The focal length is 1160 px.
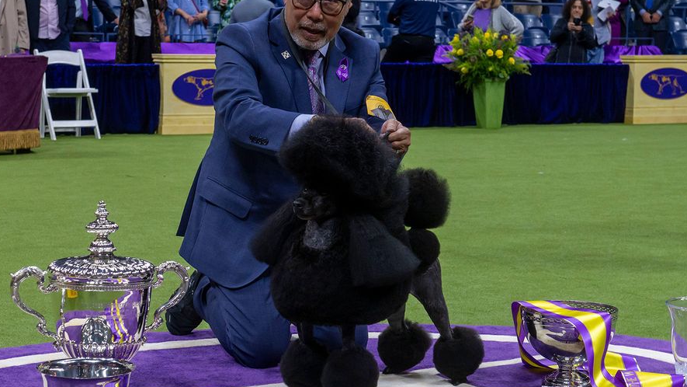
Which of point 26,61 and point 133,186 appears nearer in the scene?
point 133,186

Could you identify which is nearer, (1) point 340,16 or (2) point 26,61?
(1) point 340,16

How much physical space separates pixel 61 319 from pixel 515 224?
3614mm

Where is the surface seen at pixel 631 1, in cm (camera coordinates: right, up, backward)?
(378, 253, -1534)

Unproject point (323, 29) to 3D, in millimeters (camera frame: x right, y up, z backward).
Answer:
(-55, 445, -3156)

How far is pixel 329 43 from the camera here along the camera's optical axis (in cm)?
331

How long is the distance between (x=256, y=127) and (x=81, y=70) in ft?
26.9

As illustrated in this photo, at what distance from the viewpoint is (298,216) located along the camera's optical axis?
8.82 feet

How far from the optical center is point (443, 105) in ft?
42.9

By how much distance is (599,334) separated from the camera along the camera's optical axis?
3.05m

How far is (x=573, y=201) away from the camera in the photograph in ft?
23.1

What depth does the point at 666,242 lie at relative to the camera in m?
5.61

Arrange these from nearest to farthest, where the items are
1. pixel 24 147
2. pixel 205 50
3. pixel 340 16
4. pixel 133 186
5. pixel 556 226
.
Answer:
1. pixel 340 16
2. pixel 556 226
3. pixel 133 186
4. pixel 24 147
5. pixel 205 50

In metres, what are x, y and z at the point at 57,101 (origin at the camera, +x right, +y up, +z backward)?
(-2.82, 0.91, -11.39)

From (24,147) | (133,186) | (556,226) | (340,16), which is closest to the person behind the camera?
(340,16)

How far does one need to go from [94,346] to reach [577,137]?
30.8 feet

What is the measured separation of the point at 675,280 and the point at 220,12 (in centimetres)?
813

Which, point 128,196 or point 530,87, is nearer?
point 128,196

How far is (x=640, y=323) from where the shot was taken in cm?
395

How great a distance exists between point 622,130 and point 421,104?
7.29ft

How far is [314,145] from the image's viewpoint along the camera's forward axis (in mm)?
2577

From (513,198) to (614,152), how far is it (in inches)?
131

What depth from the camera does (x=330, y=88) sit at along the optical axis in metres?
3.31
